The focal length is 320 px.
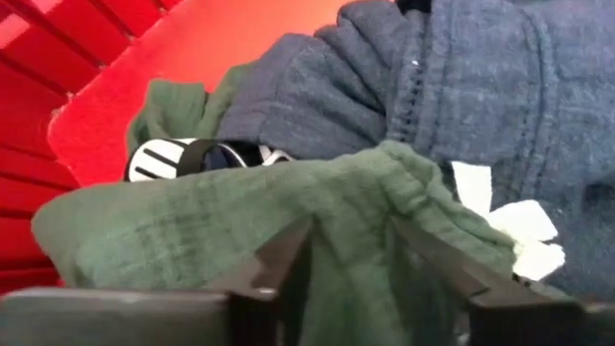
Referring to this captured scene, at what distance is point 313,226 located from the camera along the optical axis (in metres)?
0.10

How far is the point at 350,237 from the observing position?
102 mm

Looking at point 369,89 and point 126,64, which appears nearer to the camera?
point 369,89

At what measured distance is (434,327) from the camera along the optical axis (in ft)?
0.24

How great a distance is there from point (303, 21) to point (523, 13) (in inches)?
6.01

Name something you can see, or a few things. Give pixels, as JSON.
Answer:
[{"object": "white-lettered waistband", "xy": [180, 157]}]

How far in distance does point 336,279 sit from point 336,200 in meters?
0.03

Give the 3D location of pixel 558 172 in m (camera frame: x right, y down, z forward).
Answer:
(0.089, 0.000, 0.111)

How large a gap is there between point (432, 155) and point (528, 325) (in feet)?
0.26

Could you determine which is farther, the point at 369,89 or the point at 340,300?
the point at 369,89

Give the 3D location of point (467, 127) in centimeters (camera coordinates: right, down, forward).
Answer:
(5.8, -1.6, 11.5)

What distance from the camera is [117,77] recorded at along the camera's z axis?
0.25 m

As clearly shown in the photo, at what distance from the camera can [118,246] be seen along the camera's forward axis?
0.10 meters

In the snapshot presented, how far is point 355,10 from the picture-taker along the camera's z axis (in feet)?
0.47

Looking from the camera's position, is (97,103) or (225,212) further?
(97,103)

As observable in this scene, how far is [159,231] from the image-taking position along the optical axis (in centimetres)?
10.1

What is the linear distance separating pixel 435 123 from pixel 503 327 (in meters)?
0.08

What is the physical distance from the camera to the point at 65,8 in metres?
0.20
